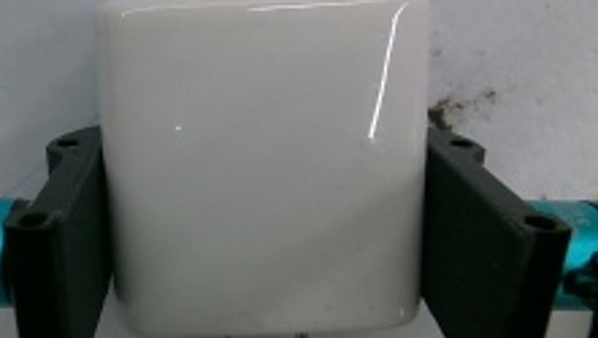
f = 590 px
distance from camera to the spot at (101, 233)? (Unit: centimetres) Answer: 7.6 cm.
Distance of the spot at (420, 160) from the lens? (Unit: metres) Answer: 0.079 m.
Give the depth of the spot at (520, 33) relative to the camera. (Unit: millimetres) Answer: 110 mm.
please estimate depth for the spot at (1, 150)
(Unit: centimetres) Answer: 9.9 cm.
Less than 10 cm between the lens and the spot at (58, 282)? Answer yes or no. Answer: Yes.
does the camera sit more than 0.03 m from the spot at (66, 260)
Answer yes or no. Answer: Yes.
